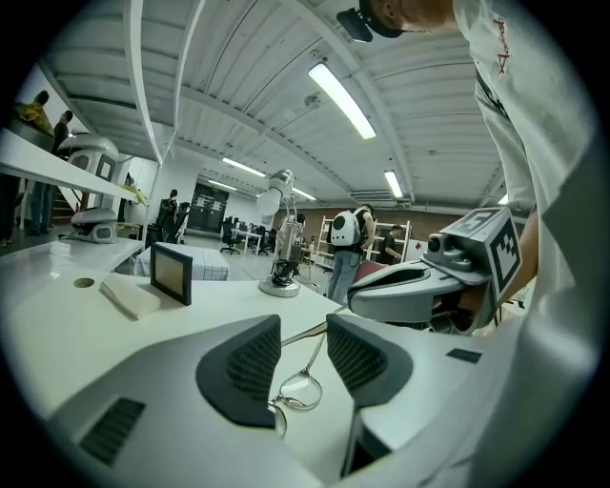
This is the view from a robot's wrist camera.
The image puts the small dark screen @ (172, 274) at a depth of 0.26 m.
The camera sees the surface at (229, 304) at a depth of 0.32 m.
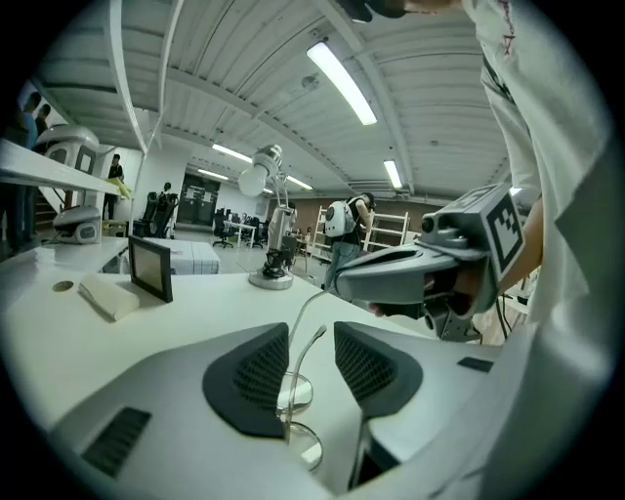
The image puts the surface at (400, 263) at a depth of 0.11 m.
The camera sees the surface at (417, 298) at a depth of 0.10 m.
